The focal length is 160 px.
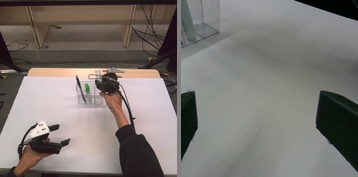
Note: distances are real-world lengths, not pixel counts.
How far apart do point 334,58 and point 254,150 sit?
0.246 meters

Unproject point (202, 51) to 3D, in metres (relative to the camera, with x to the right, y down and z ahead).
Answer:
(-0.115, -0.064, 0.262)

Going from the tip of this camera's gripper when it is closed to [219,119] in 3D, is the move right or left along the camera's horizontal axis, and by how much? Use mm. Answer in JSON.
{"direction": "left", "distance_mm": 50}

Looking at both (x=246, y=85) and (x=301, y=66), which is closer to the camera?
(x=246, y=85)

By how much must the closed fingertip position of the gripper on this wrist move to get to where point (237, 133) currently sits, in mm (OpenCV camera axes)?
(-27, 42, 58)

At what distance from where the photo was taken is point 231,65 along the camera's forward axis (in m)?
0.251

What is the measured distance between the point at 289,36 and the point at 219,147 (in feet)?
0.929

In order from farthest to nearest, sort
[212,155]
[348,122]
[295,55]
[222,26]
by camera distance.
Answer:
[222,26] → [295,55] → [212,155] → [348,122]

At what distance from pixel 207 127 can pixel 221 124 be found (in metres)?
0.016

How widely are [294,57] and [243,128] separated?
0.178 m

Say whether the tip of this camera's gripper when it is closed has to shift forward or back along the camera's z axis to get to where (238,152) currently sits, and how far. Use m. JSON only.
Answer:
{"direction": "forward", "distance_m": 0.044}

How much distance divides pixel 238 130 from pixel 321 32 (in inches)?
13.02

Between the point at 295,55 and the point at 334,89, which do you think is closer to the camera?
the point at 334,89

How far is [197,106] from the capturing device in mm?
184

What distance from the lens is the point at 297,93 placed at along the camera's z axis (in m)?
0.238

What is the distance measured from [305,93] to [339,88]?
0.194 feet

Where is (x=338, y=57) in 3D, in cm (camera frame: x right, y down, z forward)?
(13.1, -5.9, 33.3)

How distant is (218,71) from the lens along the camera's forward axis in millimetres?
235

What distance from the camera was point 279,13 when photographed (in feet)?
1.463

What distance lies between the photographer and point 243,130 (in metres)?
0.177

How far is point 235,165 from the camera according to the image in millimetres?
148

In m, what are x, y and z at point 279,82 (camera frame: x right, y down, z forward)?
(0.014, -0.009, 0.246)

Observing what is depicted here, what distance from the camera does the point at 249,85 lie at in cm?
22.8

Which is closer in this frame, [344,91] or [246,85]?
[246,85]

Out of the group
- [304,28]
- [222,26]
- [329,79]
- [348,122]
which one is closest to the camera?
[348,122]

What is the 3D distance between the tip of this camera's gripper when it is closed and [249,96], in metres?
0.102

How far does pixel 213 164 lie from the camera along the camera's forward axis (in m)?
0.144
